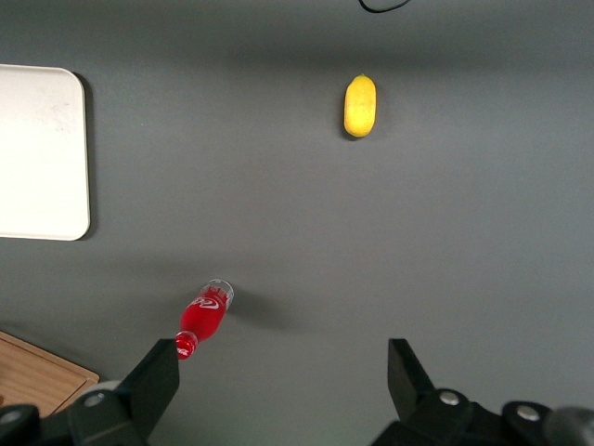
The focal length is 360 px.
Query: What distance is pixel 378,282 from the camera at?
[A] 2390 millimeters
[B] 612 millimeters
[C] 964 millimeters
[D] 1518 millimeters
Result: B
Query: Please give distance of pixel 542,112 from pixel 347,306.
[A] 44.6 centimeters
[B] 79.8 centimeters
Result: A
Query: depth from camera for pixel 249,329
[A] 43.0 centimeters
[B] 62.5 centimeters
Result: B
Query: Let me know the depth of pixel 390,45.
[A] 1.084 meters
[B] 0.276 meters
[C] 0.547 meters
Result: C
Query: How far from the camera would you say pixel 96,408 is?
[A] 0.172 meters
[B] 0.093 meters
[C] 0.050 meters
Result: B
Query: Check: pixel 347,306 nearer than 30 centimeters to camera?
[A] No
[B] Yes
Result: A
